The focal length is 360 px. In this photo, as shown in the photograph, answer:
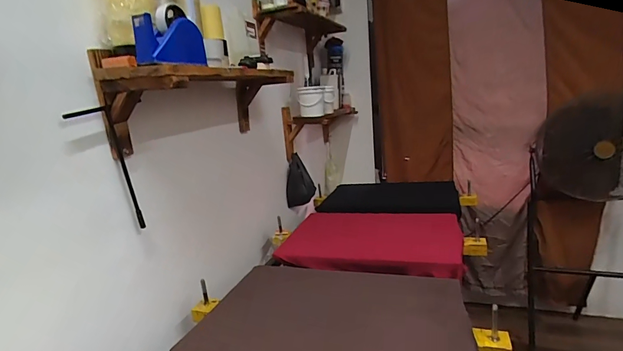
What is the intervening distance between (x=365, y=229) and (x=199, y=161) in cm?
73.5

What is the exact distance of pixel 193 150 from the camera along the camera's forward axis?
139.0 cm

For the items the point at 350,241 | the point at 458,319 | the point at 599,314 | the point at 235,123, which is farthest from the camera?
the point at 599,314

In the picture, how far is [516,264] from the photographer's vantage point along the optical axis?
1995mm

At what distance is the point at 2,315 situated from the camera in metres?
0.708

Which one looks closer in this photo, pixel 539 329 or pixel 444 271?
pixel 444 271

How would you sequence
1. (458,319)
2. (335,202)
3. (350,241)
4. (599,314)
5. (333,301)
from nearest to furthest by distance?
(458,319), (333,301), (350,241), (335,202), (599,314)

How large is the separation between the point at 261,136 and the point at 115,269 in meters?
0.787

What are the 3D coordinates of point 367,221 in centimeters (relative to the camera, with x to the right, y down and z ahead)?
(23.6, 19.4, 151.0)

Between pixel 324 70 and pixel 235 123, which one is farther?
pixel 324 70

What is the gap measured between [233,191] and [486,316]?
1.689 meters

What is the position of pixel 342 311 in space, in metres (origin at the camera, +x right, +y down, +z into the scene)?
(0.081, 0.357, 0.941)

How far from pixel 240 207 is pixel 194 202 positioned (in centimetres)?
21.1

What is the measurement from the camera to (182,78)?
2.414 ft

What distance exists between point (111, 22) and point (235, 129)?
2.072 feet

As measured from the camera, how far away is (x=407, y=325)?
86.4 cm

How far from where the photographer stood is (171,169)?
140.3 centimetres

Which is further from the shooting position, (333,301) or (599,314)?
(599,314)

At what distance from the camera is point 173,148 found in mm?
1343

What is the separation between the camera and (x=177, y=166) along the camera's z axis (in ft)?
4.599

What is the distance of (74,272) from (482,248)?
1.167 meters

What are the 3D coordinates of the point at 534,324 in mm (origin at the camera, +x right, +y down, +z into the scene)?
(1239, 824, 1965)

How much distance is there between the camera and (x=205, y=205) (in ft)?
5.026
